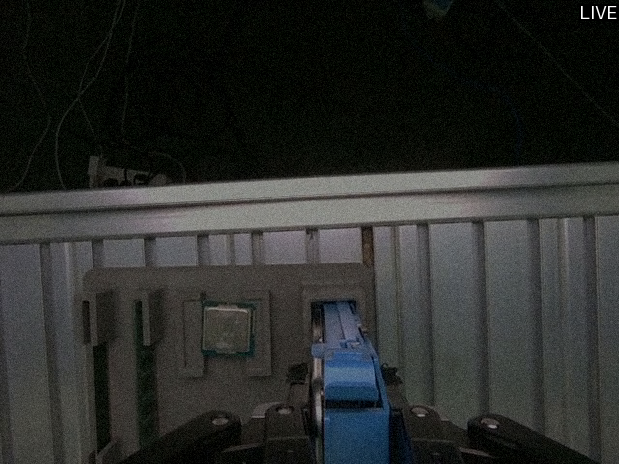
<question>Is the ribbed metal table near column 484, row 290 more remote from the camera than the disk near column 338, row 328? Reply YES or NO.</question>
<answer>YES.</answer>
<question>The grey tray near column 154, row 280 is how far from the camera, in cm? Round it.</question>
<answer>Approximately 27 cm.</answer>
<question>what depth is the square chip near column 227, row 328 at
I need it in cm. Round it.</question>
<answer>Approximately 26 cm.</answer>
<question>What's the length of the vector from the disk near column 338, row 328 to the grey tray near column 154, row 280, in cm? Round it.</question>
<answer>Approximately 15 cm.</answer>
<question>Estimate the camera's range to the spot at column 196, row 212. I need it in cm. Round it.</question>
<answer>Approximately 28 cm.</answer>
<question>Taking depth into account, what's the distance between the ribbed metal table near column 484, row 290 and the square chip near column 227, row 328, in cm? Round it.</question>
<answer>Approximately 18 cm.</answer>
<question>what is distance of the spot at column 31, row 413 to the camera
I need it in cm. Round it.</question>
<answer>Approximately 29 cm.</answer>
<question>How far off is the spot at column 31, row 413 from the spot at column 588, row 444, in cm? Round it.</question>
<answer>Approximately 41 cm.</answer>
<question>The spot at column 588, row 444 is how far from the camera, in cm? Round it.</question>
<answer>Approximately 28 cm.</answer>
